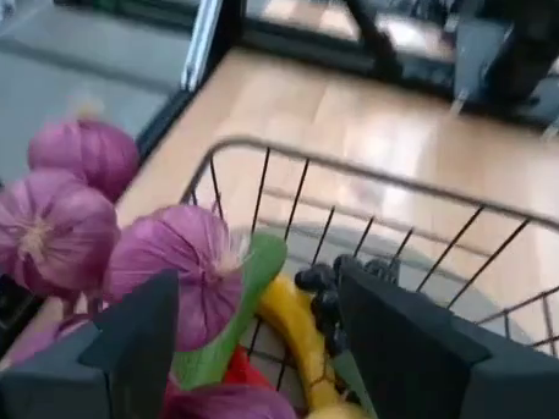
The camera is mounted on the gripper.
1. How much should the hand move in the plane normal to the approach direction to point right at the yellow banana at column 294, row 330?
Right by 32 mm, then down by 103 mm.
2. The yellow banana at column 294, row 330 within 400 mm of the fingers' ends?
Yes.
